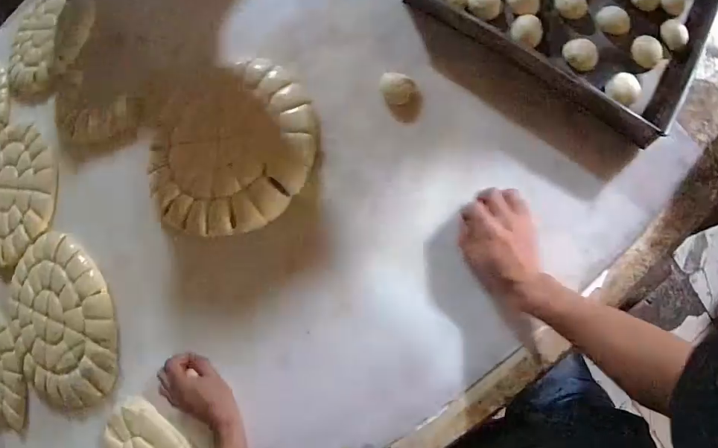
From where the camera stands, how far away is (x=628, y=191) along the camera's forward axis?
1.673 feet

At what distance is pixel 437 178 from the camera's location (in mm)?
558

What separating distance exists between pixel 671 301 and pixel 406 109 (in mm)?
1241

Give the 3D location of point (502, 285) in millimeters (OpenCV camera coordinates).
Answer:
(156, 71, 487)

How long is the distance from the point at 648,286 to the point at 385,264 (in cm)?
115.7

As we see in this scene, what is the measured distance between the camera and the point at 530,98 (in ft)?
1.749

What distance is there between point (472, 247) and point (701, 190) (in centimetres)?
33.5

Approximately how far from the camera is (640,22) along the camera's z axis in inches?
21.09

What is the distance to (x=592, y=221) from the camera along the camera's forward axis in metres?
0.512

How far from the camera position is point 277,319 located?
0.587 metres

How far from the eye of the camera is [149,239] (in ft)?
1.988

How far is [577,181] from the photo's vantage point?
1.716 ft

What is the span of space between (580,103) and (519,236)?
0.641ft

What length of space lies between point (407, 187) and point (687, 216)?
381 millimetres

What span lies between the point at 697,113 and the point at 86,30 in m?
1.066

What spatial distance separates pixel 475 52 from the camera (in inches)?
21.50

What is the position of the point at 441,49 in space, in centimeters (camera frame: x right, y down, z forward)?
(10.7, -23.1, 57.1)

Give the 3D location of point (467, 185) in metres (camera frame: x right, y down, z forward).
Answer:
(0.133, -0.046, 0.548)
